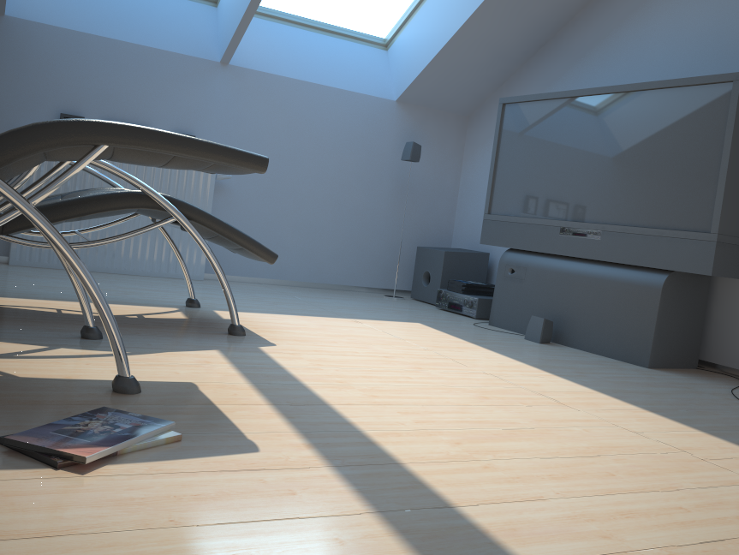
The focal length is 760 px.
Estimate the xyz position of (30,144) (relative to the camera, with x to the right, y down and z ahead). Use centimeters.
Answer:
(-85, -33, 192)

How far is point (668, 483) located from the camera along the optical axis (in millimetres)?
1829

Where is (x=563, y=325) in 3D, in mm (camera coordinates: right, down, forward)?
(1083, 269, 4210)

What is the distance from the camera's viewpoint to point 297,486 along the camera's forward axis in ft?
4.95

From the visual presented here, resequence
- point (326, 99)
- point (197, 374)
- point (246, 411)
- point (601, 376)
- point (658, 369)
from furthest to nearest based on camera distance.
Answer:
point (326, 99) → point (658, 369) → point (601, 376) → point (197, 374) → point (246, 411)

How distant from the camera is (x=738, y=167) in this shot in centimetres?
351

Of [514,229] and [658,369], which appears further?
[514,229]

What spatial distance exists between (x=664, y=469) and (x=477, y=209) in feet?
13.6

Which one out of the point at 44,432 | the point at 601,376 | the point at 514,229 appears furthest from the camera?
the point at 514,229

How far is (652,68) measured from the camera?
4.46 meters

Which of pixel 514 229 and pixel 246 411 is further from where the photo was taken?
pixel 514 229

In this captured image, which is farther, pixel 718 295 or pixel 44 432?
pixel 718 295

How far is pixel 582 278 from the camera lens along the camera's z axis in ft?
13.6

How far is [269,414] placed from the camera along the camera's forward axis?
2015 mm

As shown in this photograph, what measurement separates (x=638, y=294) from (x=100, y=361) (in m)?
2.62

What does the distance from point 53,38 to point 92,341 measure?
2.86 metres

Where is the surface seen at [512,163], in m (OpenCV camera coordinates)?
(0.90, -0.72, 4.74)

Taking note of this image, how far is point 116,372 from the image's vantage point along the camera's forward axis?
2.26 metres

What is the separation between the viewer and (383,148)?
586cm

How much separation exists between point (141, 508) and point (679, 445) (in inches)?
62.6

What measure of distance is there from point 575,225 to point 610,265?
336 mm

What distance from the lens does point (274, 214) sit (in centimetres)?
553

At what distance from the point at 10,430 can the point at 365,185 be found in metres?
4.38
